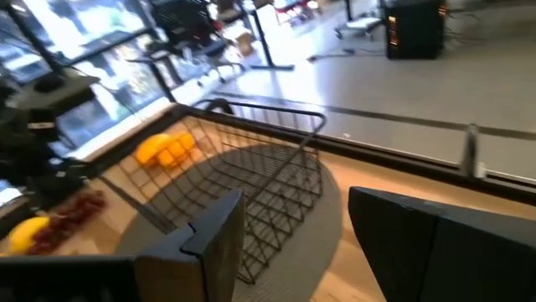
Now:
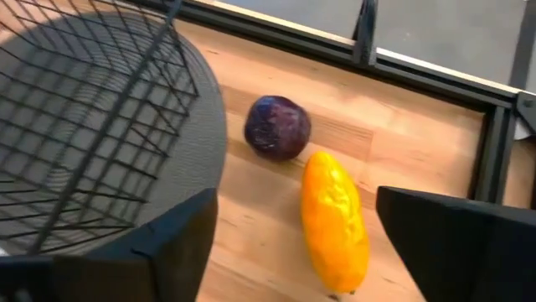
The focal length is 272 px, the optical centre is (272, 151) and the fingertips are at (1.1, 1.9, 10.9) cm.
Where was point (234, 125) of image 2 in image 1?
[346, 218]
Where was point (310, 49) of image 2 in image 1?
[420, 167]
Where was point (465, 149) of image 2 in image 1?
out of view
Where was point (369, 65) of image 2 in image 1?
[476, 178]
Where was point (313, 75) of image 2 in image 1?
[423, 187]
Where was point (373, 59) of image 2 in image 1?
[482, 174]
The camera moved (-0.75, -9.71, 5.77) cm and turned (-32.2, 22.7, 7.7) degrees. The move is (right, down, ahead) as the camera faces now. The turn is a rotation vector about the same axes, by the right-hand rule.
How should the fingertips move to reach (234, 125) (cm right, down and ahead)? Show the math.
Match in image 1: (346, 218)
Lens distortion: small
With the camera's turn undone = (346, 218) rotated by (32.2, -22.7, -7.7) degrees = (232, 56)
Shift in y = 56 − 125 = -69 px
Pixels from centre = 56 − 151 = -95 px
Depth = (focal length × move down − pixels from centre × move ahead) ÷ shift = (272 × (-9.71) − (-95) × 5.77) ÷ (-69) = (-2641.12 − (-548.15)) ÷ (-69) = -2092.97 ÷ (-69) = 30.3 cm
Right of the camera = (x − centre x) × depth ÷ focal length = (234 − 272) × 30.3 ÷ 272 = -4.2 cm
Down from the camera = (y − centre y) × depth ÷ focal length = (125 − 151) × 30.3 ÷ 272 = -2.9 cm
From the fingertips = (right, down, depth) − fingertips = (-4.2, -2.9, 30.3) − (1.1, 1.9, 10.9) = (-5.3, -4.8, 19.4) cm
Between the fingers? no
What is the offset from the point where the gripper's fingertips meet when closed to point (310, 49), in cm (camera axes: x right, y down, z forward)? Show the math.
Match in image 1: (420, 167)
Lens distortion: small
With the camera's turn undone = (420, 167) rotated by (32.2, -22.7, -7.7) degrees = (299, -6)
Shift in y = -6 − 49 = -55 px
Pixels from centre = -6 − 151 = -157 px
Depth = (focal length × move down − pixels from centre × move ahead) ÷ shift = (272 × (-9.71) − (-157) × 5.77) ÷ (-55) = (-2641.12 − (-905.89)) ÷ (-55) = -1735.23 ÷ (-55) = 31.5 cm
Right of the camera = (x − centre x) × depth ÷ focal length = (310 − 272) × 31.5 ÷ 272 = 4.4 cm
Down from the camera = (y − centre y) × depth ÷ focal length = (49 − 151) × 31.5 ÷ 272 = -11.8 cm
From the fingertips = (right, down, depth) − fingertips = (4.4, -11.8, 31.5) − (1.1, 1.9, 10.9) = (3.3, -13.7, 20.6) cm
Between the fingers? no
